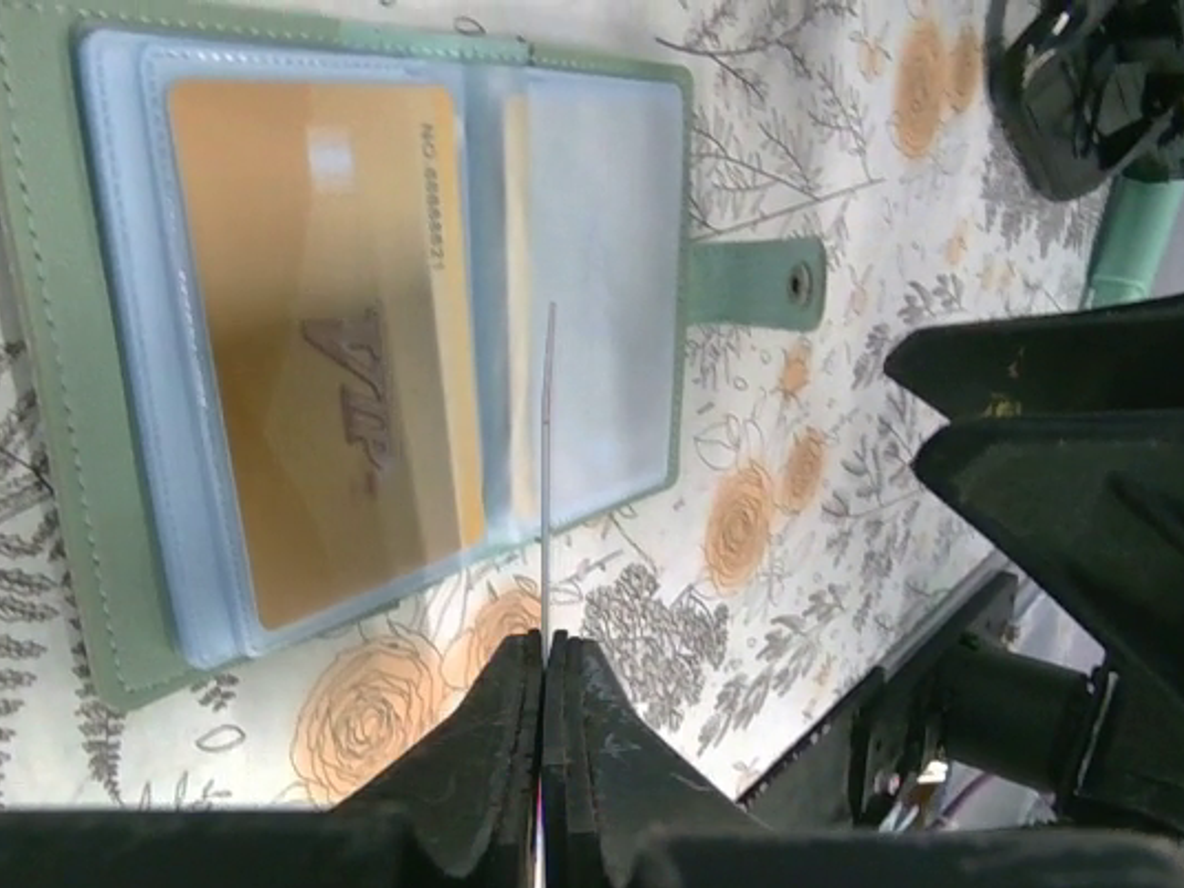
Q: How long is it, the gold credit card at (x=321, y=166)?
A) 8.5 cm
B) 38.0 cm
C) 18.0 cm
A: A) 8.5 cm
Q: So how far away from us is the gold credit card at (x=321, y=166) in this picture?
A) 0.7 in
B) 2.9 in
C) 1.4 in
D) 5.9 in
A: D) 5.9 in
